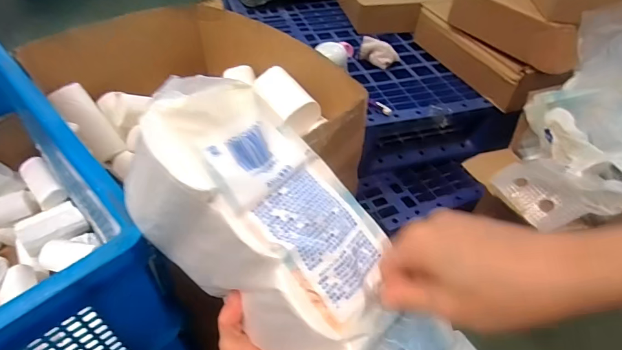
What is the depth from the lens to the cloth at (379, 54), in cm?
91.3
